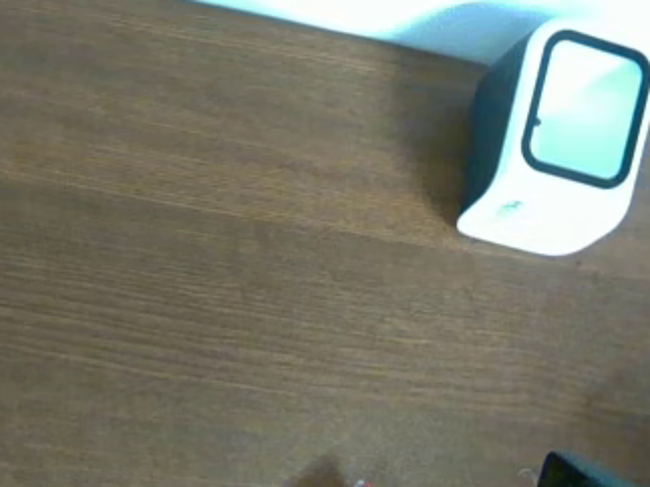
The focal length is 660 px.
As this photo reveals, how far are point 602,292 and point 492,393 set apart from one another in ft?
0.386

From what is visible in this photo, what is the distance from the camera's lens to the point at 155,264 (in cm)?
38.2

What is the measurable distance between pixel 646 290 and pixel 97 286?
381 millimetres

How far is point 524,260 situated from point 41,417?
32.9cm

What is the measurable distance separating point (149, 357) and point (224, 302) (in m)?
0.056

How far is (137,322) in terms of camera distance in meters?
0.368

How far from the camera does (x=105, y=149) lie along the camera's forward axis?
39.2 cm

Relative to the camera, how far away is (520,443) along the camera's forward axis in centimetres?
43.0

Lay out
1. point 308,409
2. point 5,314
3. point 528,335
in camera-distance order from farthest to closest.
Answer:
point 528,335 → point 308,409 → point 5,314

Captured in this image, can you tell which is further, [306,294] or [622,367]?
[622,367]

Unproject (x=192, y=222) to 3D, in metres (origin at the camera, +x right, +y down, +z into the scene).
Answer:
(-0.083, -0.013, 0.397)

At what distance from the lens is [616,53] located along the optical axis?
42.7cm

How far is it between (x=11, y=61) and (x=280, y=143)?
0.589 feet

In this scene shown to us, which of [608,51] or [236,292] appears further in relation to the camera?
[608,51]

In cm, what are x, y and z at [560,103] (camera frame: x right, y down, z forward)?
(13.7, -8.3, 41.8)

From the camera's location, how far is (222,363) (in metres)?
0.378

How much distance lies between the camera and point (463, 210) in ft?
1.464

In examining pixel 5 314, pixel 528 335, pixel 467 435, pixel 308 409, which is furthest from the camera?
pixel 528 335

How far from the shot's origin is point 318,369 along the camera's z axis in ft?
1.306

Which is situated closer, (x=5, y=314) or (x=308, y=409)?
(x=5, y=314)

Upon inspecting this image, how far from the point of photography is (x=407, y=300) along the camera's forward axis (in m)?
0.432

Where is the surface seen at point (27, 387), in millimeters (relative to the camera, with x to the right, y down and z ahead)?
(-163, 79, 336)

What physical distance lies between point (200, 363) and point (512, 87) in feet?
0.832
